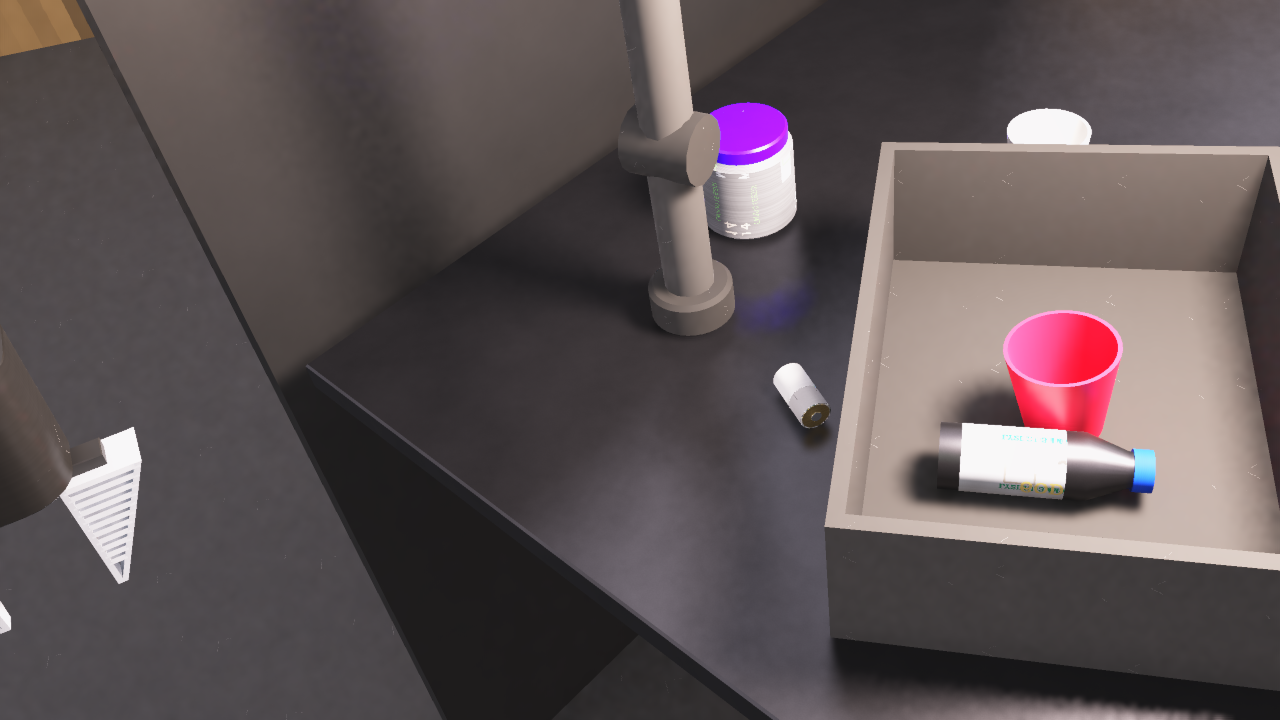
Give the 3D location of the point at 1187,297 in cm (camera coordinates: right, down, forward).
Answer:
(44.7, -5.1, 96.1)

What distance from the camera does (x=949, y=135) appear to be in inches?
46.14

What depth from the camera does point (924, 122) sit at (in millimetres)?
1194

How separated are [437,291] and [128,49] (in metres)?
0.338

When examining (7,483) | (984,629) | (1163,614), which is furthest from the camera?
(984,629)

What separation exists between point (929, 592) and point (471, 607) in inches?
35.23

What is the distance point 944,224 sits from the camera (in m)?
1.006

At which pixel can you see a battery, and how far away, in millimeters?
(801, 395), 913 millimeters

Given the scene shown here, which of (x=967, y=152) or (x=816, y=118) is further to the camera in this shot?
(x=816, y=118)

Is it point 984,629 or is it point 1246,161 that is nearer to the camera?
point 984,629

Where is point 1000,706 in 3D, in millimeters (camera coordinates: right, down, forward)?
(225, 216, 735)

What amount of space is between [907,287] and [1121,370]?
189 millimetres

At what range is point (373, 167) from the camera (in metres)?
1.108

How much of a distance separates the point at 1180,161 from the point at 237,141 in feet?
2.505

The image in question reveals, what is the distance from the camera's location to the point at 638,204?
1.163 m

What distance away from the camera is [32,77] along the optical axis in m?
3.568

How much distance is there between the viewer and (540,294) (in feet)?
3.559

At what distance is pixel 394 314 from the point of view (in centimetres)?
109.4

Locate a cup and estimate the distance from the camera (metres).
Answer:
(1063, 361), 0.871 metres
